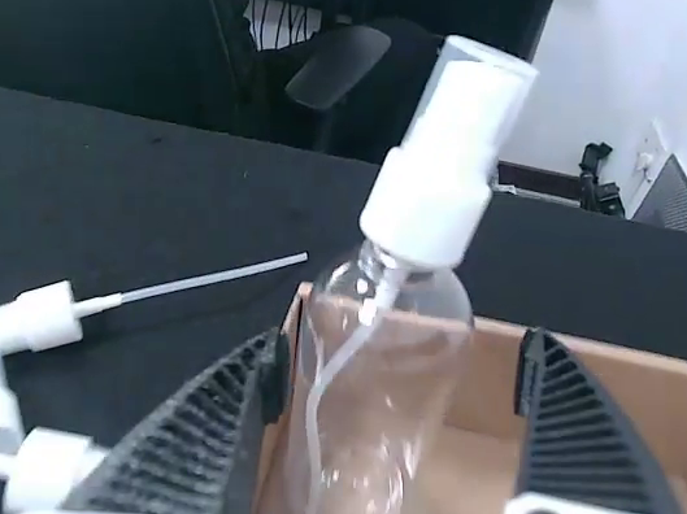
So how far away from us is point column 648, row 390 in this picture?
It's roughly 191mm from the lens.
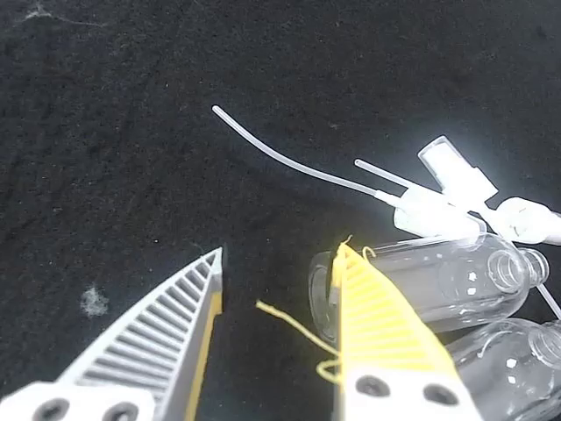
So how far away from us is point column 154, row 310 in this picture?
It's roughly 103mm from the lens.
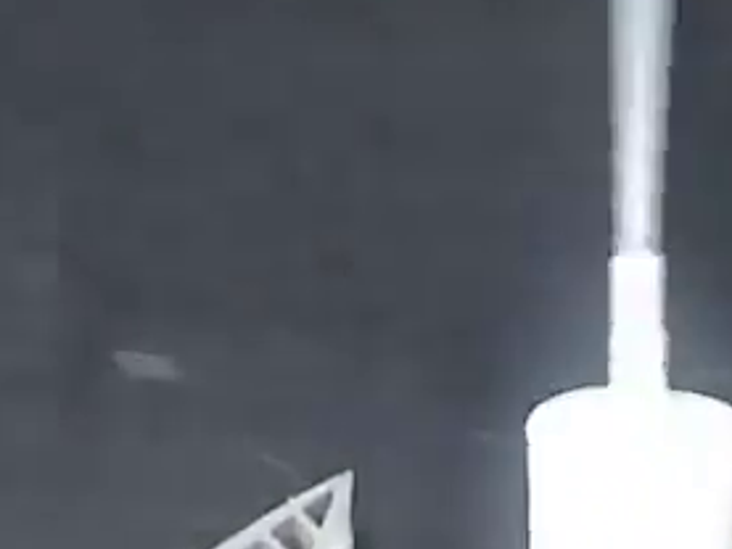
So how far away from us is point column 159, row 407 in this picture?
It's roughly 145mm from the lens.
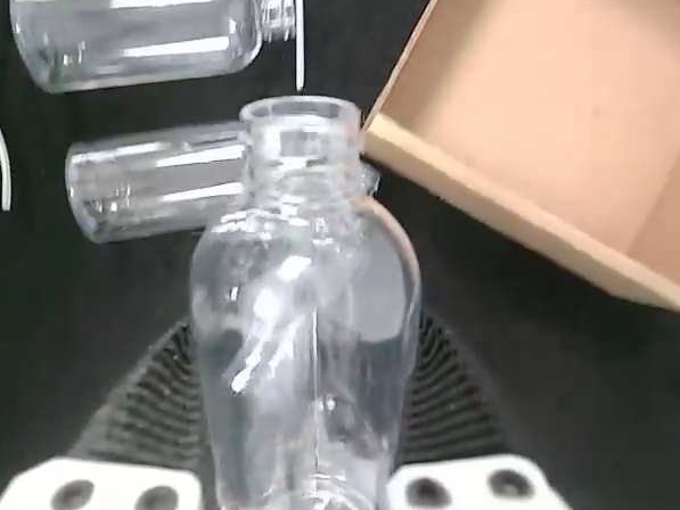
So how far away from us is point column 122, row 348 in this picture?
It's roughly 247mm from the lens.
